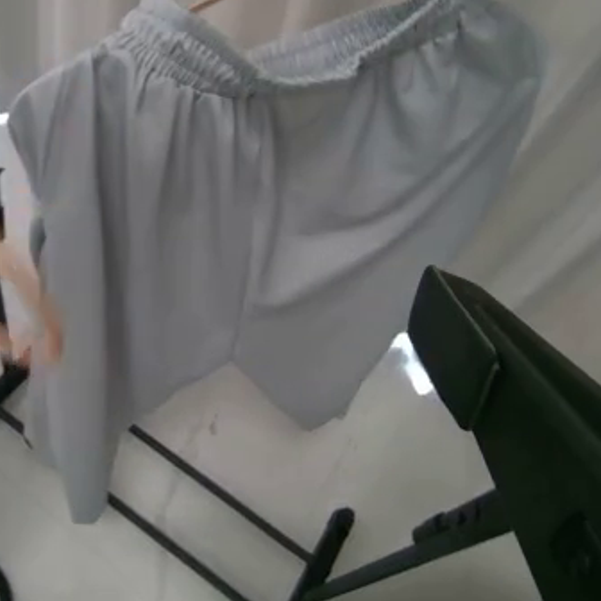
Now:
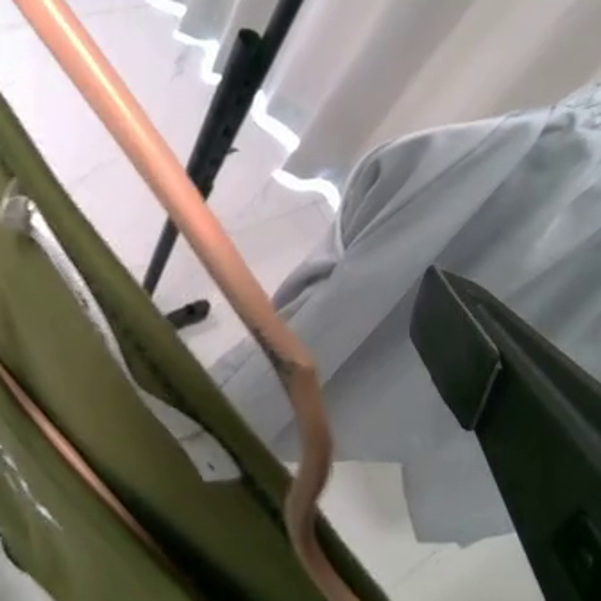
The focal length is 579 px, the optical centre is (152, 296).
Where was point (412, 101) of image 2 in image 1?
hidden
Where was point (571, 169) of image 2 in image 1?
[125, 81]
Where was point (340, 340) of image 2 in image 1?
[88, 280]
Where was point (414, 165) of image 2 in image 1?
[31, 117]
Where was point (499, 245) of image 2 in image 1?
[127, 155]
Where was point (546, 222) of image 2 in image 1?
[138, 125]
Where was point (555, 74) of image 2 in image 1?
[260, 12]
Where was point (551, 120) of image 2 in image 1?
[95, 53]
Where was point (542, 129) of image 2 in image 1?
[93, 62]
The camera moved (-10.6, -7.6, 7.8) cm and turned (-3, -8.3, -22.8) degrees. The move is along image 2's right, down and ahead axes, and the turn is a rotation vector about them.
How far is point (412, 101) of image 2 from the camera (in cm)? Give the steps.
Match in image 1: hidden, so can't triangulate
Depth ~ 120.4 cm
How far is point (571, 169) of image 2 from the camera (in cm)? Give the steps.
Match in image 1: (125, 81)
Lens distortion: too large to triangulate
Depth ~ 26.3 cm
